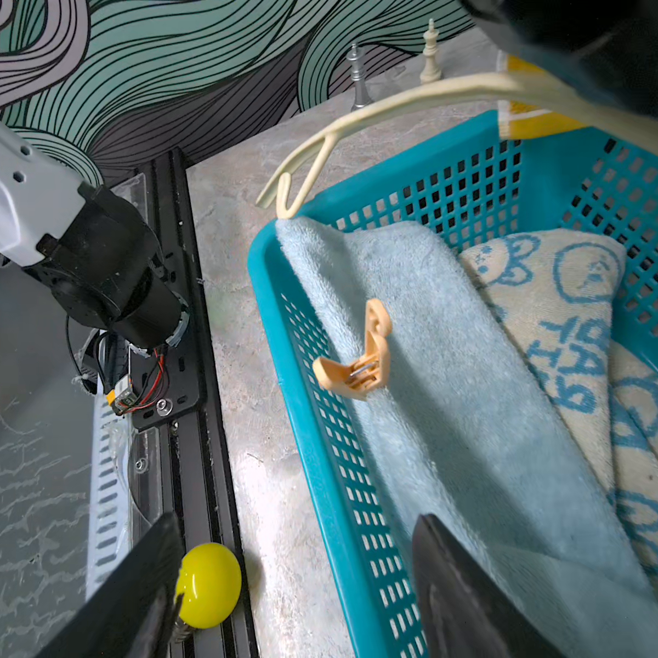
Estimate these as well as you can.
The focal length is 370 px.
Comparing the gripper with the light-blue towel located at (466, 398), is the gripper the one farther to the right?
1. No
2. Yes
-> 1
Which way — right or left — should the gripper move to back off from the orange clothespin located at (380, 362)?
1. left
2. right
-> 1
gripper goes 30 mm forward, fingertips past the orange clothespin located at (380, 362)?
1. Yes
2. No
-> 2
